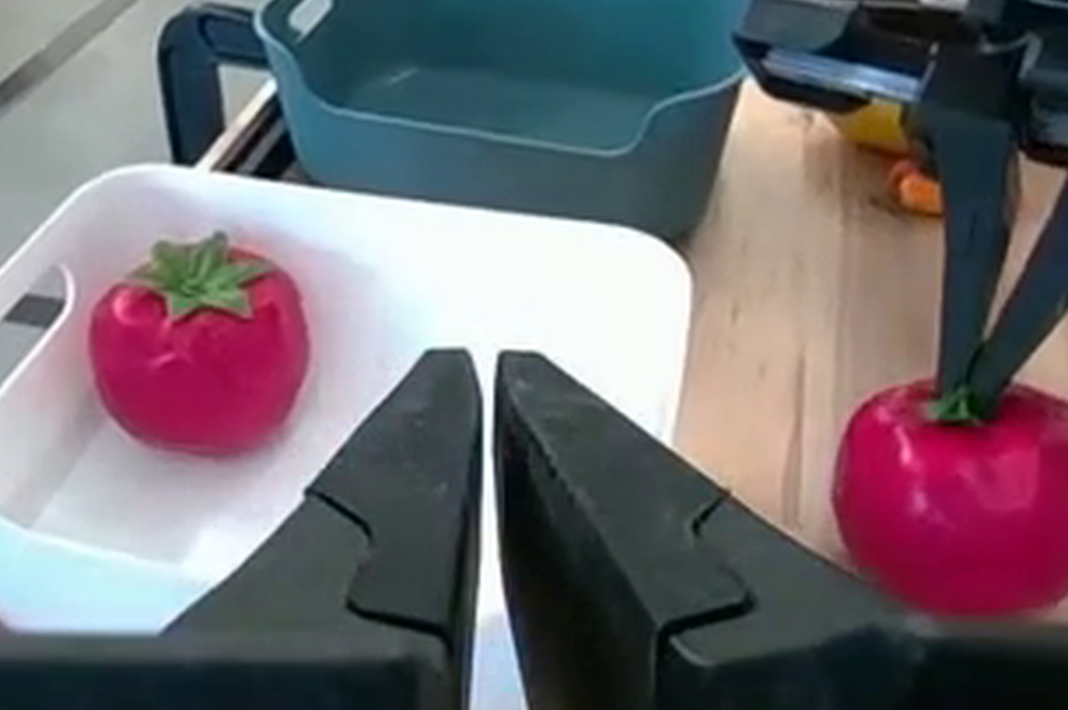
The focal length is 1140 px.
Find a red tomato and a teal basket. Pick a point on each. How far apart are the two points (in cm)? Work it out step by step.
Red tomato: at (968, 494), depth ≈ 27.9 cm
Teal basket: at (509, 68), depth ≈ 56.4 cm
Offset in the image plane ≈ 16.4 cm
Depth offset = 56.4 − 27.9 = 28.5 cm
Distance = √(offset in the image plane² + depth offset²) = √(16.4² + 28.5²) = 32.9 cm
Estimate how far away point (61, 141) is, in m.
2.349
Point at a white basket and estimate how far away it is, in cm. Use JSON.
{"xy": [425, 278], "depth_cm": 36.0}
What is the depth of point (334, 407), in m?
0.385
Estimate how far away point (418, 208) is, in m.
0.349
